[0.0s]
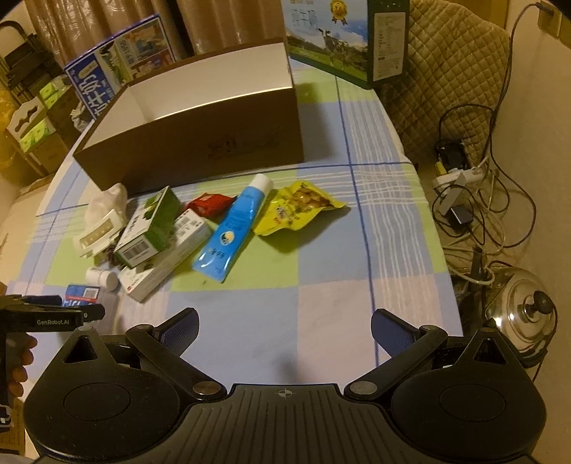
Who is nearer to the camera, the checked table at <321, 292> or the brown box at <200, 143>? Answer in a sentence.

Between the brown box at <200, 143> and the checked table at <321, 292>, the nearer to the camera turns out to be the checked table.

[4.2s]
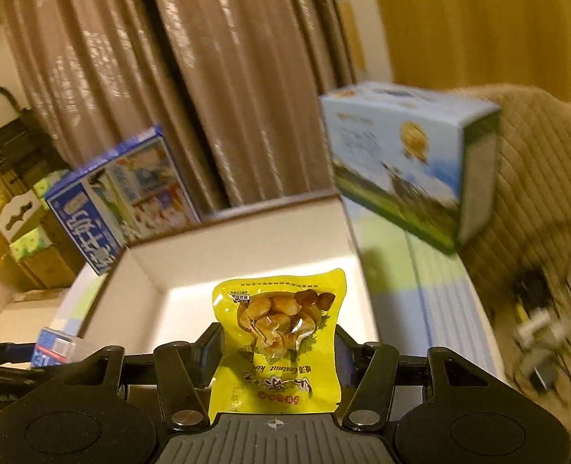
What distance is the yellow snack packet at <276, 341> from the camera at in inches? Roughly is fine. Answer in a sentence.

From the look of it, the yellow snack packet at <276, 341> is 5 inches from the camera.

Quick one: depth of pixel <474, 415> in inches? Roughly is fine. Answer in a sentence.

From where the picture was taken, pixel <474, 415> is about 2 inches away.

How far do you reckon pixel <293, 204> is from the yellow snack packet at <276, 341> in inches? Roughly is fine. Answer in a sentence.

The actual distance between pixel <293, 204> and the yellow snack packet at <276, 341> is close to 12 inches.

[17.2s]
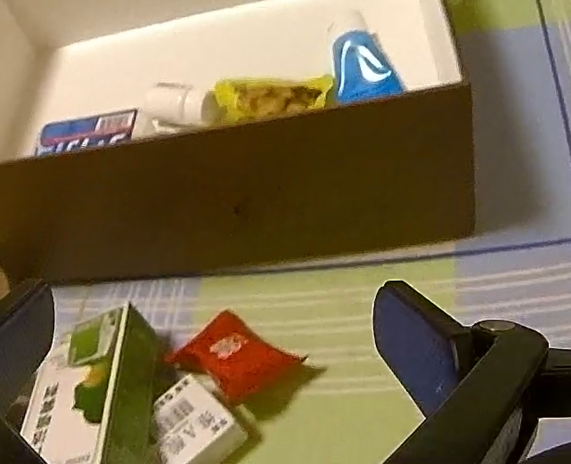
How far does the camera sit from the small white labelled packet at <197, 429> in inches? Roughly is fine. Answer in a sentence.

The scene depth at the small white labelled packet at <197, 429> is 12 inches.

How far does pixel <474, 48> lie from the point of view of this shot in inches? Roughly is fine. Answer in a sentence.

From where the picture was taken, pixel <474, 48> is about 17 inches away.

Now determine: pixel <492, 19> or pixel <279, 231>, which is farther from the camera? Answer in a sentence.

Between pixel <279, 231> and pixel <492, 19>, the one that lies farther from the camera is pixel <492, 19>.

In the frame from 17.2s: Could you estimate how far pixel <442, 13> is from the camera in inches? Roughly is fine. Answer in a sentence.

Measured from the camera, pixel <442, 13> is 12 inches away.

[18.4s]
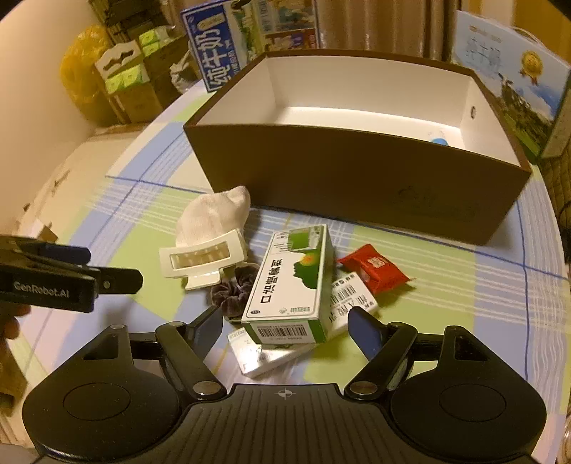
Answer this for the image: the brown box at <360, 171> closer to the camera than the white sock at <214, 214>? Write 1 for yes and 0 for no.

1

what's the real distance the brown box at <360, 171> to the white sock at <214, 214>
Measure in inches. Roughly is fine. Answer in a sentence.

Taking depth into account, the brown box at <360, 171> and the white sock at <214, 214> are 6 inches apart.

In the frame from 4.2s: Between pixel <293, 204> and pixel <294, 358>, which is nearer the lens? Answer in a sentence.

For pixel <294, 358> versus pixel <293, 204>, closer to the camera is pixel <294, 358>.

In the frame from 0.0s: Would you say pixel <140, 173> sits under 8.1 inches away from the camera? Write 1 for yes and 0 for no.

0

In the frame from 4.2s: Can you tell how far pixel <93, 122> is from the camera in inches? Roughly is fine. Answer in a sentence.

The range from the camera to pixel <93, 122> is 55 inches.

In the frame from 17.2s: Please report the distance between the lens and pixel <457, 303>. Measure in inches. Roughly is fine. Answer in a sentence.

Pixel <457, 303> sits 14 inches from the camera.

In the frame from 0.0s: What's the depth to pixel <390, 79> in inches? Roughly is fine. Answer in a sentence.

Looking through the camera, pixel <390, 79> is about 18 inches away.

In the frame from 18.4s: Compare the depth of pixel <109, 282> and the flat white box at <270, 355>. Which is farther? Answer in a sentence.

Of pixel <109, 282> and the flat white box at <270, 355>, the one sitting further away is the flat white box at <270, 355>.

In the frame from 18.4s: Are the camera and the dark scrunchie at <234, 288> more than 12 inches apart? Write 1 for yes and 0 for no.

0

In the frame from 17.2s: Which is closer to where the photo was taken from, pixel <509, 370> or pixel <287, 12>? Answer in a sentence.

In the depth comparison of pixel <509, 370> and pixel <287, 12>, the closer one is pixel <509, 370>.

